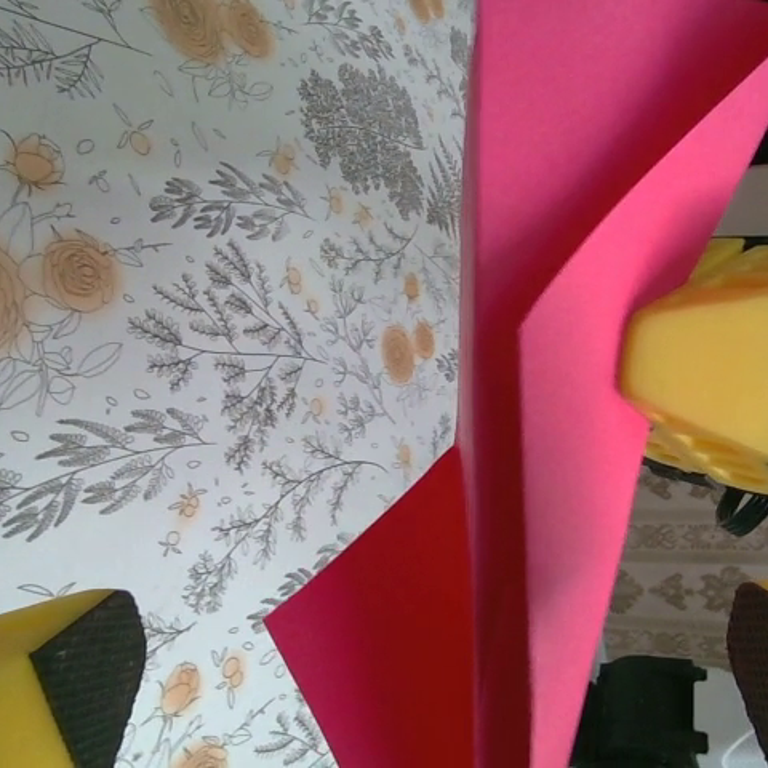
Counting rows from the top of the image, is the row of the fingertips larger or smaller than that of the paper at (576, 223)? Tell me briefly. The row number is larger for the fingertips.
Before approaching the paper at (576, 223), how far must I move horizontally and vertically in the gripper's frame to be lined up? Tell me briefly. You'd move 2.1 cm right and 5.3 cm up.
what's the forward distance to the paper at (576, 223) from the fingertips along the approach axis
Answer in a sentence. Depth-wise, along the approach, the paper at (576, 223) lies in front of the fingers by 2.5 cm.
